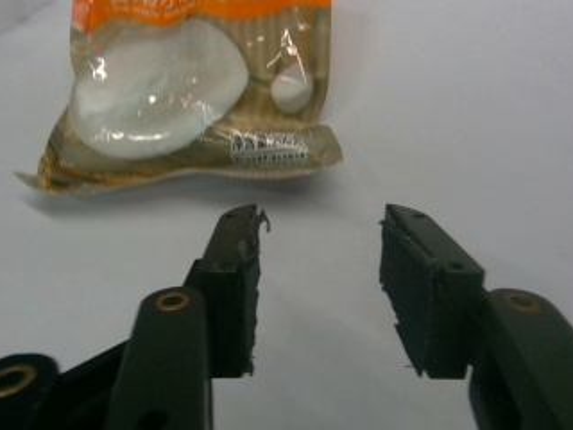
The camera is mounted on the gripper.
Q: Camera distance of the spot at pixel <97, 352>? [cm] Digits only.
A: 15.3
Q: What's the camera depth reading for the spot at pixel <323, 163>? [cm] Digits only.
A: 16.7
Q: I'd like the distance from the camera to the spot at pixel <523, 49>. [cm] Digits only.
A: 22.1
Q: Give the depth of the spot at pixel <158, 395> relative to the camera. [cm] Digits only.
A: 5.0
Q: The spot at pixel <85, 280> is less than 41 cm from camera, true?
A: Yep.
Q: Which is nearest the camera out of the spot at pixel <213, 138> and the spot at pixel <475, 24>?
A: spot at pixel <213, 138>
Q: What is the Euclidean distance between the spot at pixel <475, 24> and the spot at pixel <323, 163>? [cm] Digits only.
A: 15.4
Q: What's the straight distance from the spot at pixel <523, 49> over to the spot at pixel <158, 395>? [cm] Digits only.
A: 25.7
